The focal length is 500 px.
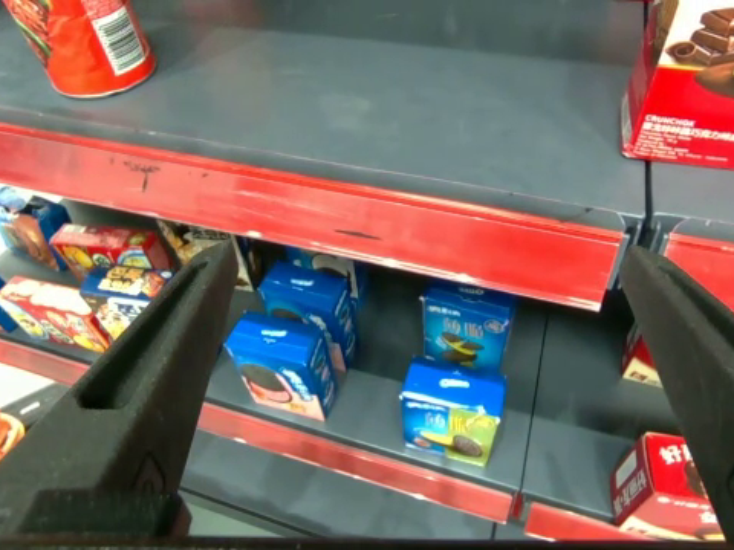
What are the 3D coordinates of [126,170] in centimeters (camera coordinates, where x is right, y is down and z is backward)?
(-14.5, -6.3, -31.0)

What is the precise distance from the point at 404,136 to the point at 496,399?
0.30 m

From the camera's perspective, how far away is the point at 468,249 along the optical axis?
0.26 metres

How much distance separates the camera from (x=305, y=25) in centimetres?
38.7

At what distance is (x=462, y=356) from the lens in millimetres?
586

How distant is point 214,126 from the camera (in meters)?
0.31

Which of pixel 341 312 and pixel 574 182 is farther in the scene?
pixel 341 312

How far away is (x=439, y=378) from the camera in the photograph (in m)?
0.50

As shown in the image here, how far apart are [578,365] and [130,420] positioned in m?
0.63

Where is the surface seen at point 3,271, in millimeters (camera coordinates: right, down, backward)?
(-578, -6, -828)

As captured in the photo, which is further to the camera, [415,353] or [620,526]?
[415,353]

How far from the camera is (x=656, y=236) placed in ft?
0.73

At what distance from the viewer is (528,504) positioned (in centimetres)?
54.3

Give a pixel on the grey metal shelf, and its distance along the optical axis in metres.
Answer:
[415, 106], 0.300 metres

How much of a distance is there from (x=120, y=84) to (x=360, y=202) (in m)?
0.20

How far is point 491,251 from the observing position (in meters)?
0.25

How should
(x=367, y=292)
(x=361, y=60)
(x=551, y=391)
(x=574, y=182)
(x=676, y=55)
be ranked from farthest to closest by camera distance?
1. (x=367, y=292)
2. (x=551, y=391)
3. (x=361, y=60)
4. (x=574, y=182)
5. (x=676, y=55)

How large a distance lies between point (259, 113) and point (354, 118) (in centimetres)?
6.0
